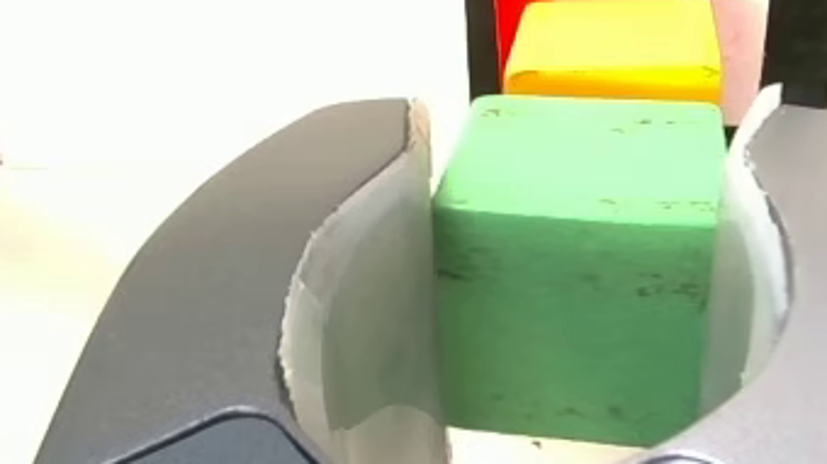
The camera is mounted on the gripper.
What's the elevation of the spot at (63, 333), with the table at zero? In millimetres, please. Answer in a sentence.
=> Relative to the table, the height of the spot at (63, 333) is 0 mm.
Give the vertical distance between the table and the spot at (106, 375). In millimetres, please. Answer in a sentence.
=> Measured up from the table, the spot at (106, 375) is at 193 mm.
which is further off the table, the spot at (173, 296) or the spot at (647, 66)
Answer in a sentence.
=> The one that's higher is the spot at (173, 296).
